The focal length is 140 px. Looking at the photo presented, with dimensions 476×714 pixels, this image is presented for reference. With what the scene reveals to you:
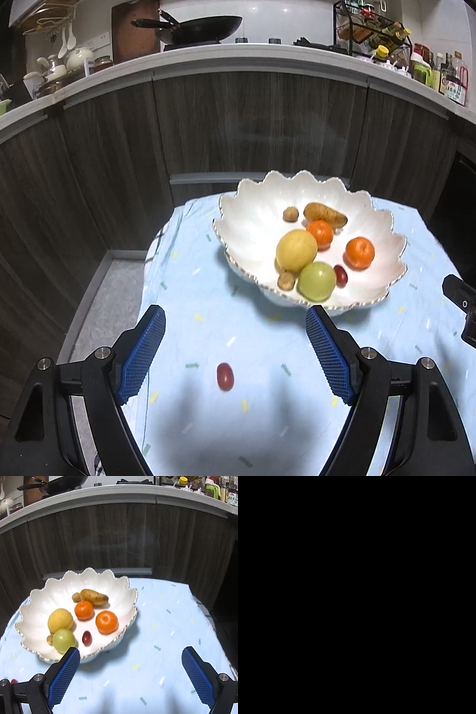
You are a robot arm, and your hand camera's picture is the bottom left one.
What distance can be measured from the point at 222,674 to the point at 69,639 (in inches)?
9.56

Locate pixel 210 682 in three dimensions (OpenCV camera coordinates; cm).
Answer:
(5.1, 4.8, 5.5)

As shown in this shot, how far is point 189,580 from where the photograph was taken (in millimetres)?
674

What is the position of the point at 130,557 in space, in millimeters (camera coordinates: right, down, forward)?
(51, -170, 625)

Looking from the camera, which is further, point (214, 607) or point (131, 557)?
point (214, 607)

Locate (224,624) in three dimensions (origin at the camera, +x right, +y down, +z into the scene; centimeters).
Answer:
(56.9, 14.9, 59.5)

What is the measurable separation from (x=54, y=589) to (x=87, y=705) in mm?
310

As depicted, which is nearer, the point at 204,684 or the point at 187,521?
the point at 204,684

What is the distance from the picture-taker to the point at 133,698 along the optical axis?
182mm

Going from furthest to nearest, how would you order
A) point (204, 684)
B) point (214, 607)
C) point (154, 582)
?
point (214, 607) > point (154, 582) > point (204, 684)

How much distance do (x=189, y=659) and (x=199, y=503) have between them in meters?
0.64

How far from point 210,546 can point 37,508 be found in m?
0.81

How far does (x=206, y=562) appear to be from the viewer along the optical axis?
599 mm

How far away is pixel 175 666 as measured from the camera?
218 millimetres

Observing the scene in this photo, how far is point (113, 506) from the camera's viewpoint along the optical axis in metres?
0.49

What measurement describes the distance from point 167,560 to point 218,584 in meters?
0.34

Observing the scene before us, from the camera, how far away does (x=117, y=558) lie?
2.073 feet

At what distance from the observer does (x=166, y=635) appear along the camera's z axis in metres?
0.28

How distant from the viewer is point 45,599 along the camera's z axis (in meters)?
0.35

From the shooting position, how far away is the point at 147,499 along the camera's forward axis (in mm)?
462

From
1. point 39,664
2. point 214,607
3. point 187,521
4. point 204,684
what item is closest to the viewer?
point 204,684

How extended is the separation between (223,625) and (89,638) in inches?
28.14
